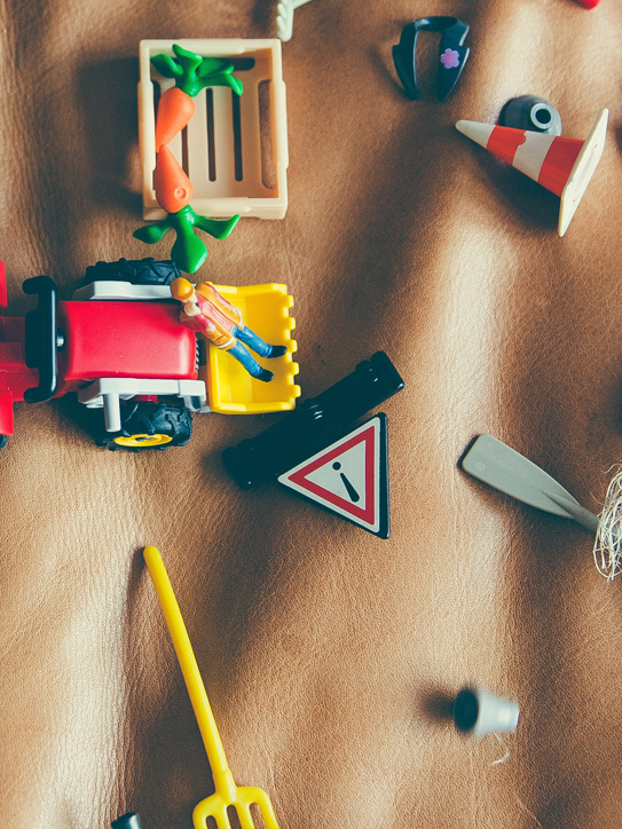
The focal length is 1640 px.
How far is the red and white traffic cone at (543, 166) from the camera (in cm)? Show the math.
Edge pixels: (455, 127), (607, 127)
True size: about 3.6 cm
Size in pixels = 607 - 455 = 152 px
Distance = focal length * true size / size in pixels = 1640 * 3.6 / 152 = 38.8 cm
